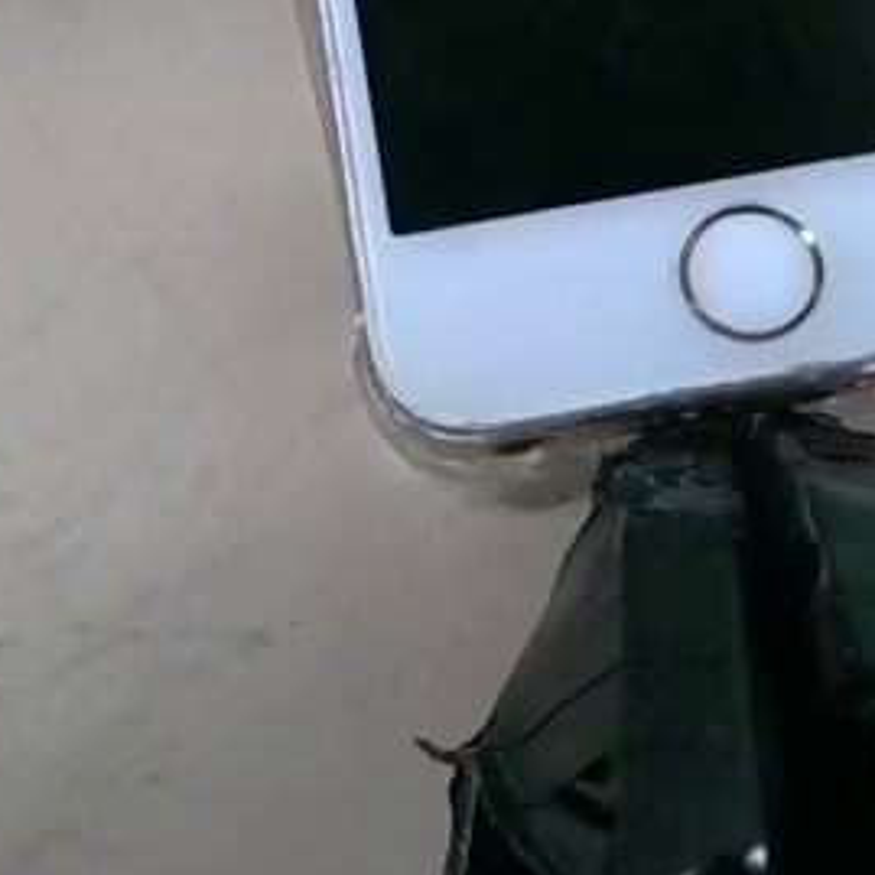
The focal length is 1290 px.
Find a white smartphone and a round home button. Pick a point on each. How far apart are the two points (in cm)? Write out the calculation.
White smartphone: pixel (697, 86), depth: about 10.1 cm
Round home button: pixel (753, 261), depth: about 9.8 cm
Difference across the image: about 1.5 cm
Depth difference = 10.1 - 9.8 = 0.3 cm
Straight-line distance = sqrt(difference across the image^2 + depth difference^2) = sqrt(1.5^2 + 0.3^2) = 1.5 cm
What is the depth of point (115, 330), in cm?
10.6
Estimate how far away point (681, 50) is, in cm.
10.2
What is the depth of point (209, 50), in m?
0.112
